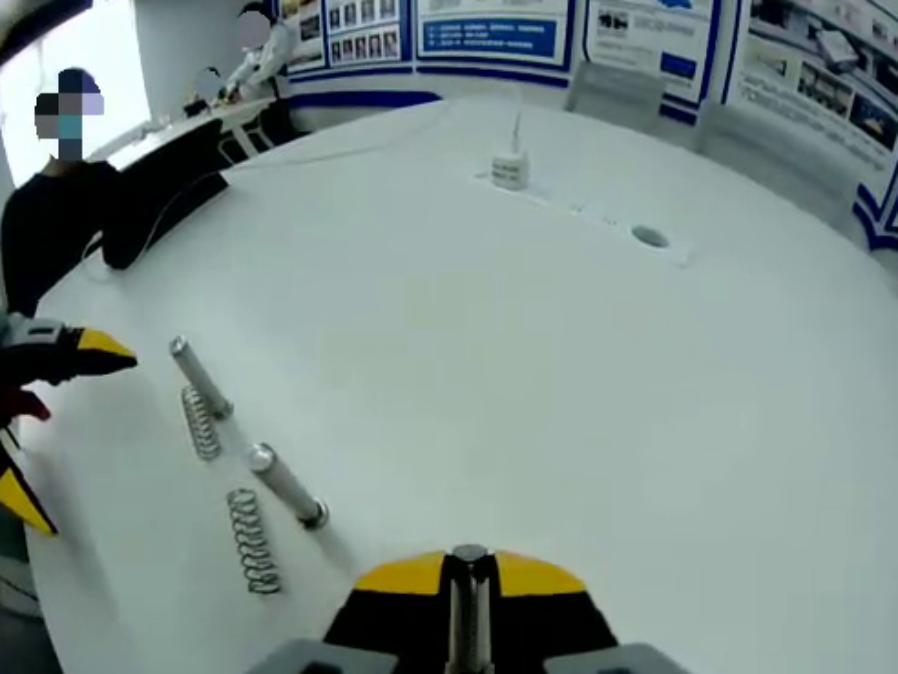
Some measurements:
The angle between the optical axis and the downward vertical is 46 deg.
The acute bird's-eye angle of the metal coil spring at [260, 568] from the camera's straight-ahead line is 26 deg.
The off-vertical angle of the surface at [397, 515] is 90 deg.
